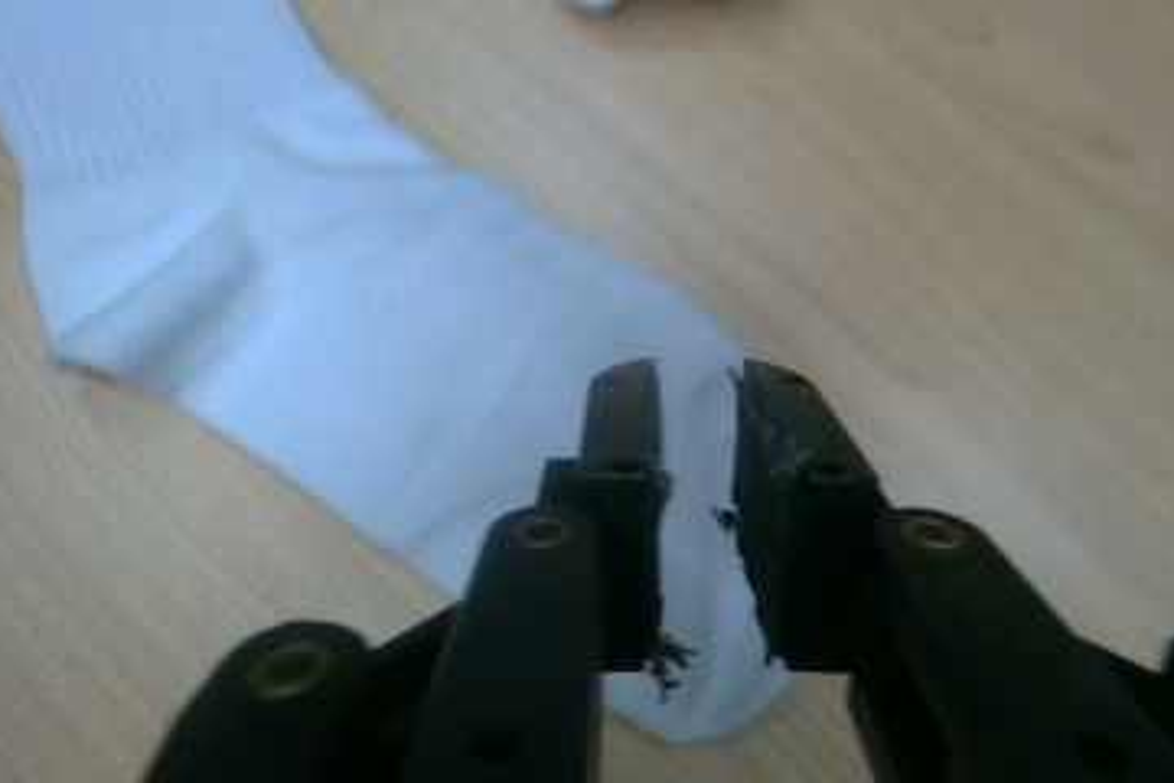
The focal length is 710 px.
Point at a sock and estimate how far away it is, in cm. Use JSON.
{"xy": [291, 272], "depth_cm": 16.0}
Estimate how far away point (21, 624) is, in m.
0.142
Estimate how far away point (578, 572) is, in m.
0.065
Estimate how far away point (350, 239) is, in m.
0.163
